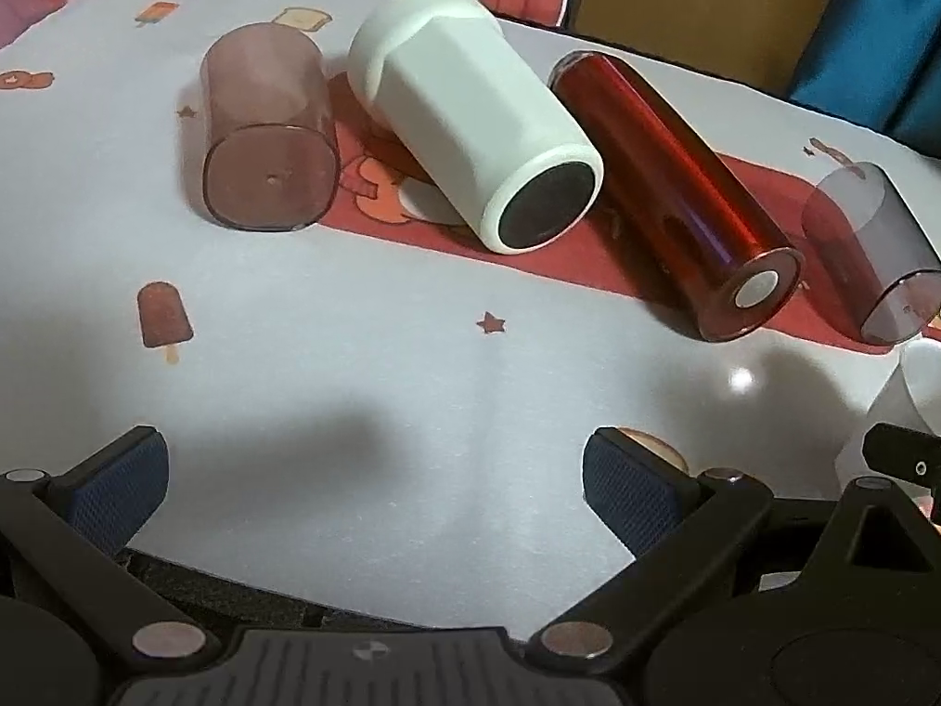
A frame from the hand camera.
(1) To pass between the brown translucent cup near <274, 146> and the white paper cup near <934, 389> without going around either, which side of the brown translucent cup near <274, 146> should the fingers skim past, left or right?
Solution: Right
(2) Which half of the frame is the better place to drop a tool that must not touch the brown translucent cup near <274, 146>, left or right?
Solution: Right
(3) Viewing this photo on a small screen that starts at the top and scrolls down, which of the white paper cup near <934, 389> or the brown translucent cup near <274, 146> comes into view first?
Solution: The brown translucent cup
